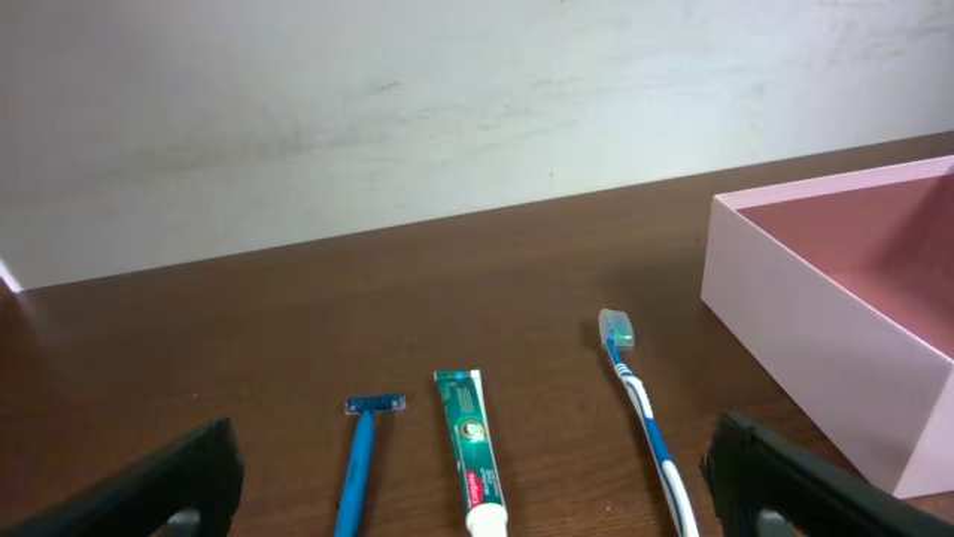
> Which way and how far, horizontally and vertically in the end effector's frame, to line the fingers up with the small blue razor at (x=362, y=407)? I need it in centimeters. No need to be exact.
Left: 8 centimeters / down: 17 centimeters
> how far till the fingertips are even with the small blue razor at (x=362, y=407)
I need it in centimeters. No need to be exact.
19 centimeters
